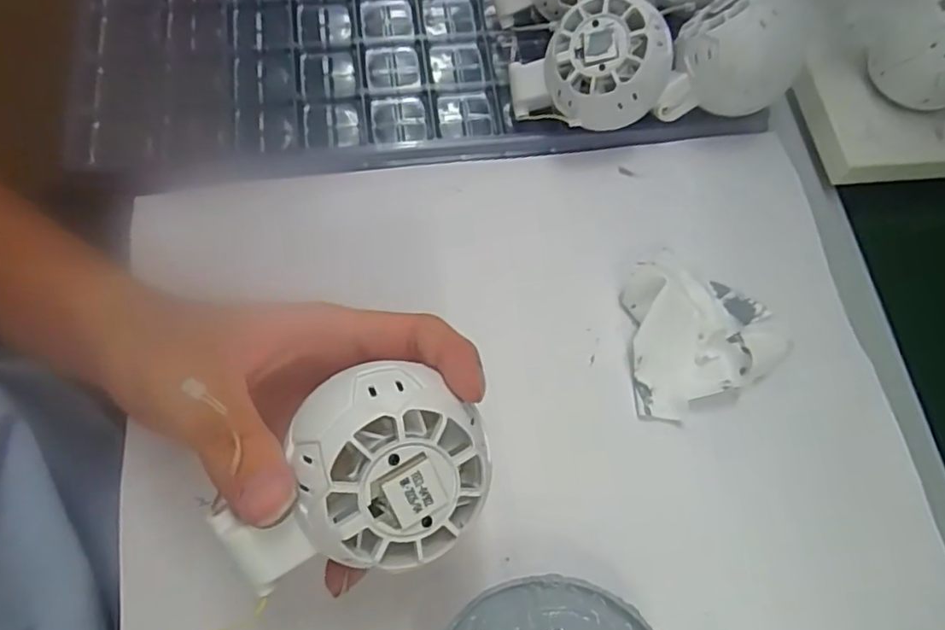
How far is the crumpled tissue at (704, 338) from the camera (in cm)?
29.6
